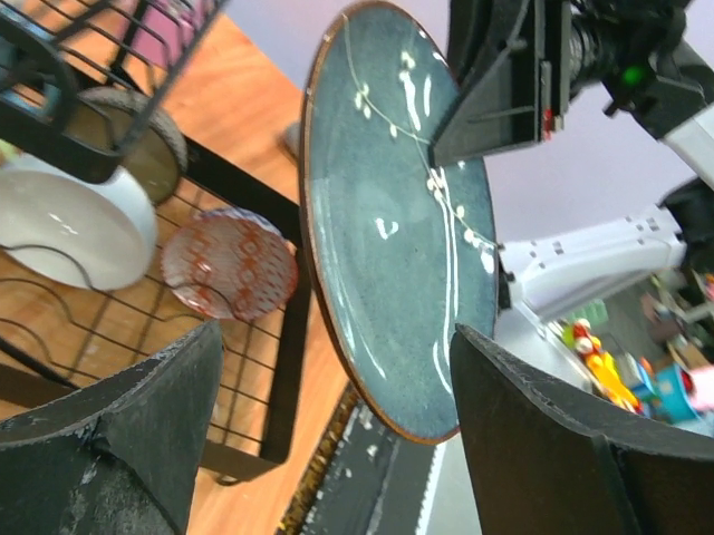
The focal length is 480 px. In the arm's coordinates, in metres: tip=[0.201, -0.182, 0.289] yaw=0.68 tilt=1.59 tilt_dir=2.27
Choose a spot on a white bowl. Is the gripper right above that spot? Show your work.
White bowl: at (44, 211)
Going straight down, the gripper lands at: (92, 514)
Gap right in the image ≈ -0.110 m
Gap up in the image ≈ 0.185 m
Image right, in the arm's axes = (cos(yaw), sin(yaw)) = (cos(0.68), sin(0.68)) = (0.778, 0.629)
Image up, in the arm's axes = (-sin(yaw), cos(yaw)) = (-0.629, 0.778)
Move = gap right × image right + gap up × image up = -0.110 × (0.778, 0.629) + 0.185 × (-0.629, 0.778) = (-0.202, 0.075) m
Goal = tip + move = (0.201, -0.182) + (-0.202, 0.075) = (-0.001, -0.107) m
Distance to move = √((-0.202)² + 0.075²) = 0.215 m
Lined up (within 0.02 m)? 0.215 ≥ 0.02, so no
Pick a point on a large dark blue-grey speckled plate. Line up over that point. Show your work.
Large dark blue-grey speckled plate: at (398, 227)
Going straight down, the gripper lands at: (92, 514)
Gap right in the image ≈ 0.053 m
Gap up in the image ≈ 0.094 m
Image right, in the arm's axes = (cos(yaw), sin(yaw)) = (cos(0.68), sin(0.68)) = (0.778, 0.629)
Image up, in the arm's axes = (-sin(yaw), cos(yaw)) = (-0.629, 0.778)
Move = gap right × image right + gap up × image up = 0.053 × (0.778, 0.629) + 0.094 × (-0.629, 0.778) = (-0.018, 0.106) m
Goal = tip + move = (0.201, -0.182) + (-0.018, 0.106) = (0.183, -0.076) m
Distance to move = √((-0.018)² + 0.106²) = 0.108 m
Lined up already (within 0.02 m)? 0.108 ≥ 0.02, so no
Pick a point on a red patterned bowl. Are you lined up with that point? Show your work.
Red patterned bowl: at (228, 261)
Going straight down, the gripper lands at: (92, 514)
Gap right in the image ≈ 0.045 m
Gap up in the image ≈ 0.229 m
Image right, in the arm's axes = (cos(yaw), sin(yaw)) = (cos(0.68), sin(0.68)) = (0.778, 0.629)
Image up, in the arm's axes = (-sin(yaw), cos(yaw)) = (-0.629, 0.778)
Move = gap right × image right + gap up × image up = 0.045 × (0.778, 0.629) + 0.229 × (-0.629, 0.778) = (-0.109, 0.206) m
Goal = tip + move = (0.201, -0.182) + (-0.109, 0.206) = (0.092, 0.024) m
Distance to move = √((-0.109)² + 0.206²) = 0.233 m
Lined up (within 0.02 m)? 0.233 ≥ 0.02, so no
